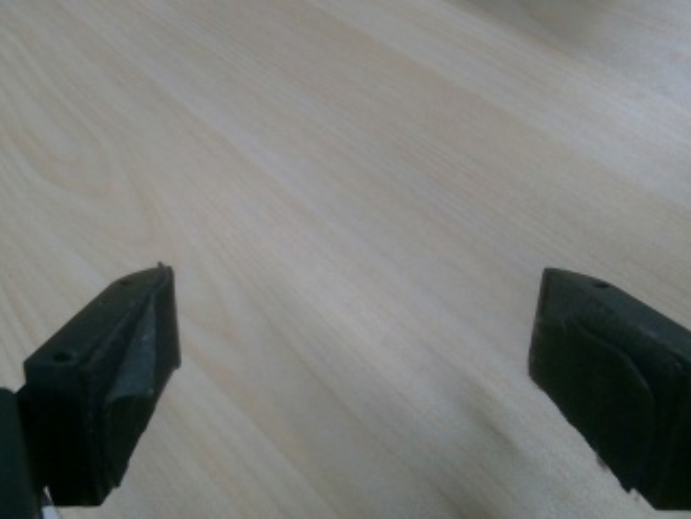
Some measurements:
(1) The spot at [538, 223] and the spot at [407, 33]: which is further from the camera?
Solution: spot at [407, 33]
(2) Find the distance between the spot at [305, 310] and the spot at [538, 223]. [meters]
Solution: 0.08
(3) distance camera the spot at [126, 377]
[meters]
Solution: 0.07
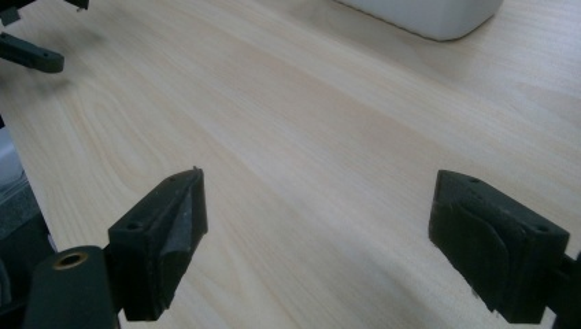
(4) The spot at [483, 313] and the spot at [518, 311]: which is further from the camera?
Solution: spot at [483, 313]
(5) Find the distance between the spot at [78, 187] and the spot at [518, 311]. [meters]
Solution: 0.23
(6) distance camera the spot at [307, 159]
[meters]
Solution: 0.17
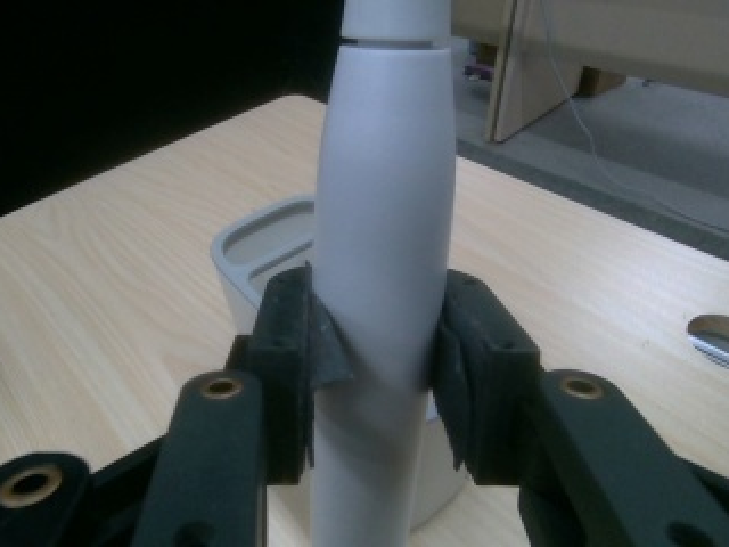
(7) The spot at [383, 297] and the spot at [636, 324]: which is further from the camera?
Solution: spot at [636, 324]
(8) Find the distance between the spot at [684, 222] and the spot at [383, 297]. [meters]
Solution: 1.62
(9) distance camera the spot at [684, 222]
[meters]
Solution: 1.44
